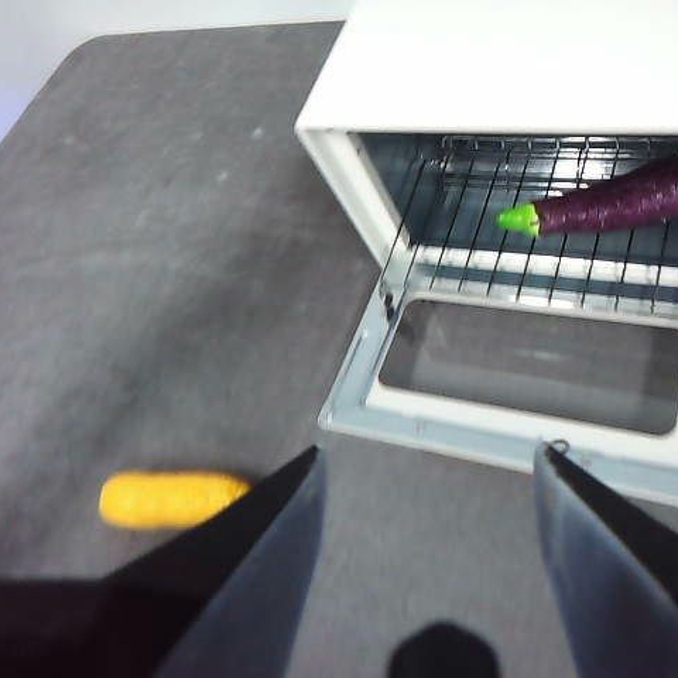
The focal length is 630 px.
[request] What's the along-axis gap between the gripper tips and the corn cob? A rough figure will do.
[reply] Along the tool axis, the corn cob sits beyond the tool tip by 12in.
[request] With depth held fixed, what translation aligns the gripper with the eggplant? A rough figure will do.
[reply] Getting the TCP in line with the eggplant takes 5in to the right and 0in up.
[request] Camera frame question: should the TCP go up or down to point at the corn cob?
[reply] Going by the hand-eye camera, the hand must shift toward the corn cob down.
[request] Which way to the corn cob from the tool tip, left or right?
[reply] Relative to the gripper, the corn cob is on the left.
